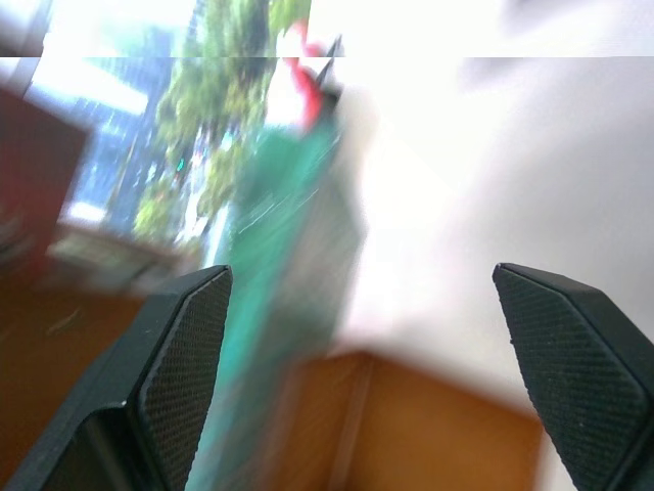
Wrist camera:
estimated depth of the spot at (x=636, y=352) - 6.2 cm
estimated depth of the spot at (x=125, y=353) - 6.4 cm
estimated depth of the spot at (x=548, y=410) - 7.9 cm
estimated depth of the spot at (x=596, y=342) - 6.5 cm
